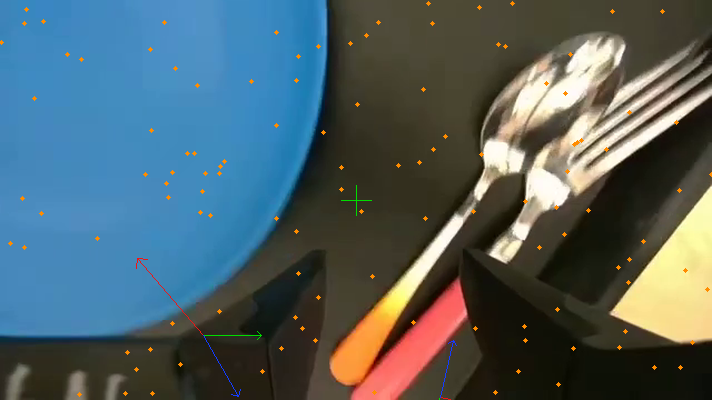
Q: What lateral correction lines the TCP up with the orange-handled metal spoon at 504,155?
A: right by 4.6cm
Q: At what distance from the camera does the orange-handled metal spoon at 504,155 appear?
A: around 13.8cm
